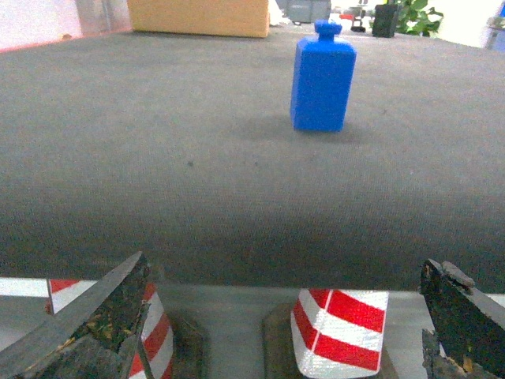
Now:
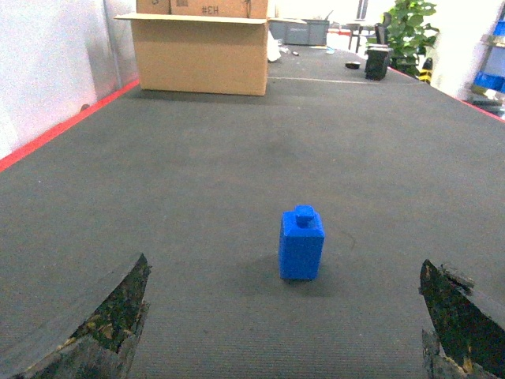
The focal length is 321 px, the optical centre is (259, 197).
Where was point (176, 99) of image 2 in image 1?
[169, 35]
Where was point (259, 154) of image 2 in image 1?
[263, 62]
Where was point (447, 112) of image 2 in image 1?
[466, 52]
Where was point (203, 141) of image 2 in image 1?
[197, 55]
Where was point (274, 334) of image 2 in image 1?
[290, 168]
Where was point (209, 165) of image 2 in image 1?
[204, 66]
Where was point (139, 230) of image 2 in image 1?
[113, 96]
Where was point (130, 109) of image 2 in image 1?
[118, 38]
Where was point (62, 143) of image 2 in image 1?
[34, 50]
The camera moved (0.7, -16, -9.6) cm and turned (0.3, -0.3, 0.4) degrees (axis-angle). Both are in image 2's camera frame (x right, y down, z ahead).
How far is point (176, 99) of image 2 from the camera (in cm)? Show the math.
Same point in image 1: (169, 35)
Lens distortion: small
Corrected for the turn = (169, 35) rotated by (-0.3, 0.3, -0.4) degrees = (170, 38)
Disparity in y = 38 - 99 = -61 px
Pixels from centre = 38 - 197 = -159 px
Depth = (focal length * move down - pixels from centre * move ahead) / disparity = (321 * (-16) - (-159) * (-9.6)) / (-61) = (-5136 - 1526.4) / (-61) = -6662.4 / (-61) = 109.2 cm
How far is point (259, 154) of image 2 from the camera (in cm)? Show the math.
Same point in image 1: (263, 62)
Lens distortion: small
Corrected for the turn = (263, 62) rotated by (-0.3, 0.3, -0.4) degrees = (264, 64)
Disparity in y = 64 - 154 = -90 px
Pixels from centre = 64 - 197 = -133 px
Depth = (focal length * move down - pixels from centre * move ahead) / disparity = (321 * (-16) - (-133) * (-9.6)) / (-90) = (-5136 - 1276.8) / (-90) = -6412.8 / (-90) = 71.3 cm
